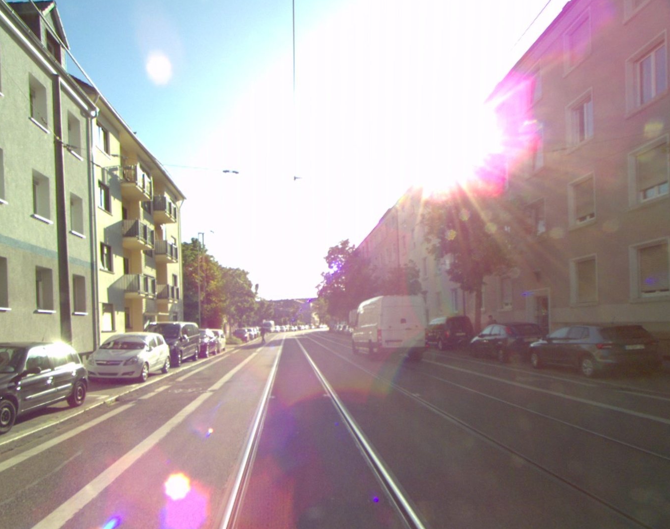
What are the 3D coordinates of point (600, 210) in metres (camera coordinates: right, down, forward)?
(9.72, -1.88, 18.61)

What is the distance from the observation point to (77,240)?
16.7 meters

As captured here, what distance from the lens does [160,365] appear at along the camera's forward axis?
47.1 ft

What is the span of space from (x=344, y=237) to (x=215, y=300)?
27315 millimetres

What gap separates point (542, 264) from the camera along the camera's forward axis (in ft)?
73.1

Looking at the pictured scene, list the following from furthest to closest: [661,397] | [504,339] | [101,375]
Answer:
1. [504,339]
2. [101,375]
3. [661,397]

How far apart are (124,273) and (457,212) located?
54.8 ft

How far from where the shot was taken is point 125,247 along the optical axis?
23.6 meters

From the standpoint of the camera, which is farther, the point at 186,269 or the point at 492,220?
the point at 186,269

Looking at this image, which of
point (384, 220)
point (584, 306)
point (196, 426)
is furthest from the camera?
point (384, 220)

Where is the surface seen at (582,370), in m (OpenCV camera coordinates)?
(6.62, 2.94, 12.86)

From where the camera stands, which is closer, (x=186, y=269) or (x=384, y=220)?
(x=186, y=269)

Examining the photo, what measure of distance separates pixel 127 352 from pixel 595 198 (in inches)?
710

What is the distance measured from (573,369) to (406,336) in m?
5.13

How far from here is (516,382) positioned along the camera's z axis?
12.0 metres

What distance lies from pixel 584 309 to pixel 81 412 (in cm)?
1844

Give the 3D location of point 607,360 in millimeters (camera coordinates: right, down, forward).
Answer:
(6834, 2517, 12142)

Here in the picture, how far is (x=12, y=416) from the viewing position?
6613 mm

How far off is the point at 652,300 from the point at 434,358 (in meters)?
7.66

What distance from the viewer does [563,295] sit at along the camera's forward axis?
2055 cm

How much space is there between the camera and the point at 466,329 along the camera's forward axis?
24530mm

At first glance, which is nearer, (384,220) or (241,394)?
(241,394)

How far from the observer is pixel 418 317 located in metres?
16.4
